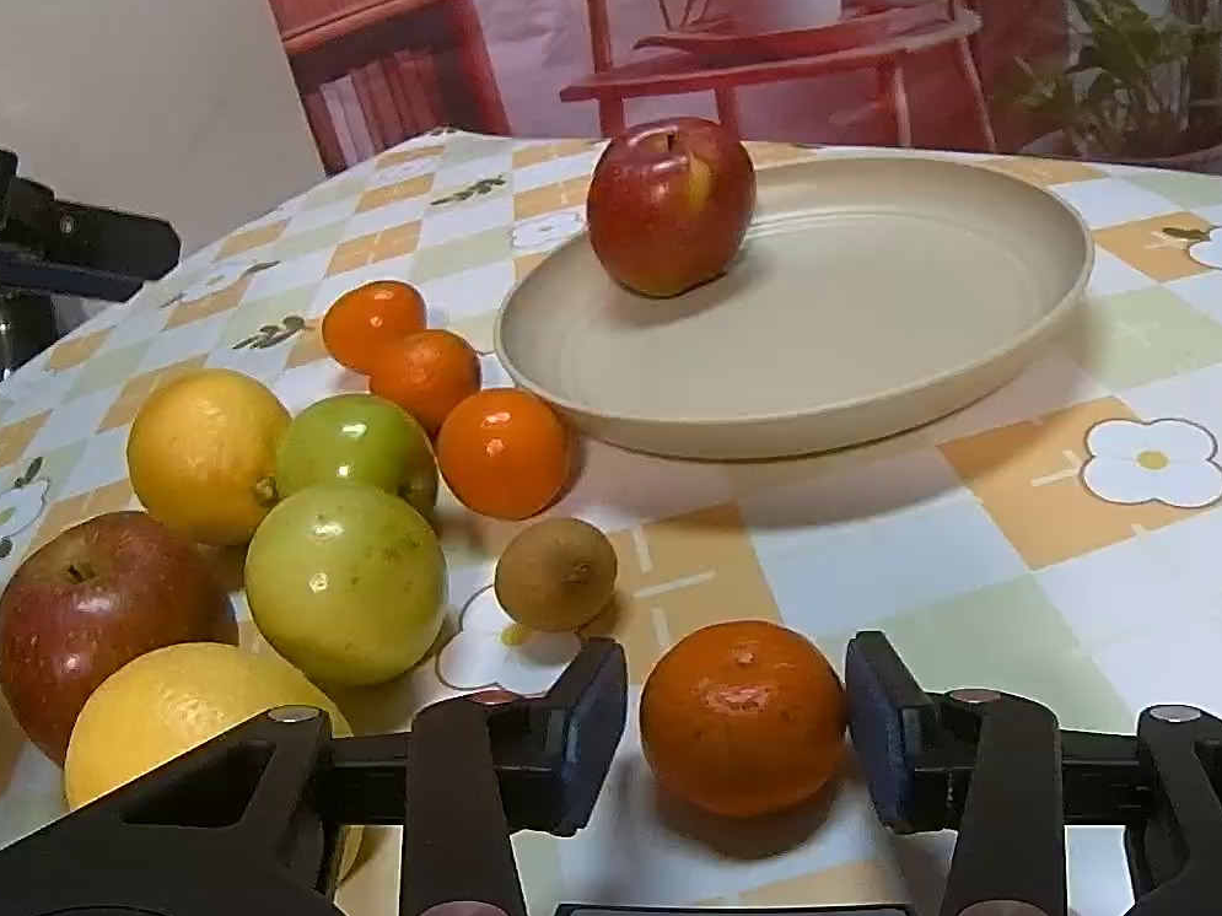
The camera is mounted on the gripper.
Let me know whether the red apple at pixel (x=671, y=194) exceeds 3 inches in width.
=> no
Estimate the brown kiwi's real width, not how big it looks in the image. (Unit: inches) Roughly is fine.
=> 1 inch
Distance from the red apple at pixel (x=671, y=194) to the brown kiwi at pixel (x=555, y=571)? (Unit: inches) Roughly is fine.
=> 6 inches
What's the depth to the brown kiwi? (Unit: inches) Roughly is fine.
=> 8 inches
